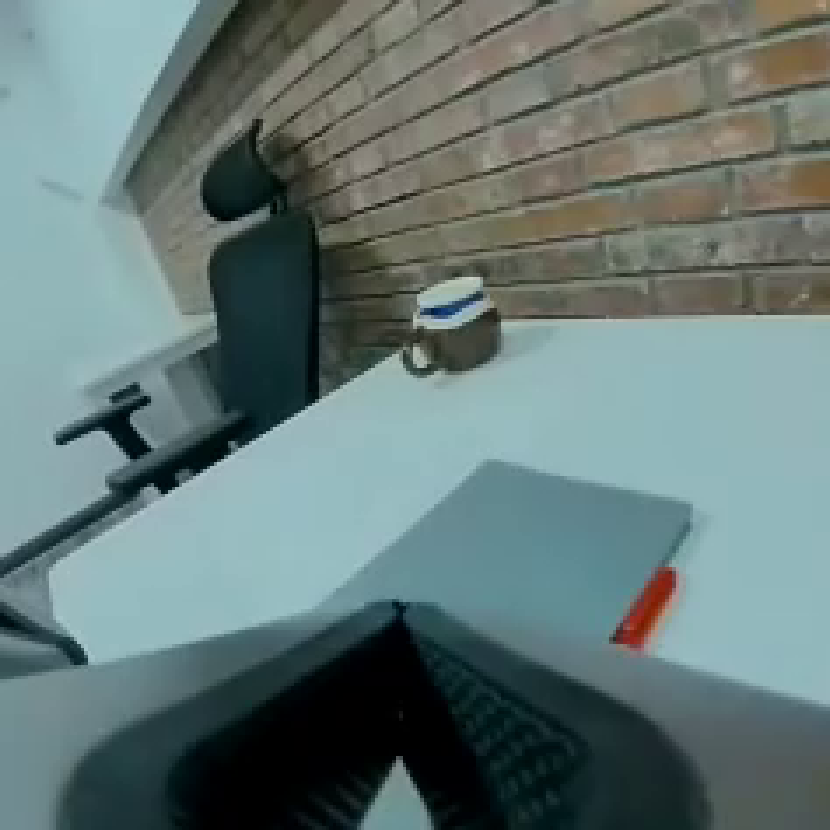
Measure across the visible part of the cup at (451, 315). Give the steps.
Real size ≈ 9.4 cm
Opposite edges: (451, 281), (451, 369)
Size in pixels = 369 − 281 = 88 px
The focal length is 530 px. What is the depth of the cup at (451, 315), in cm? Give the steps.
Depth = focal length × real size ÷ size in pixels = 530 × 9.4 ÷ 88 = 56.6 cm
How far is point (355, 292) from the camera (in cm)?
117.5
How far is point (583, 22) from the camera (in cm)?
54.2
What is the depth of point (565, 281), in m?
0.736
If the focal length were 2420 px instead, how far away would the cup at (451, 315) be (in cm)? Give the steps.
Depth = focal length × real size ÷ size in pixels = 2420 × 9.4 ÷ 88 = 258.5 cm
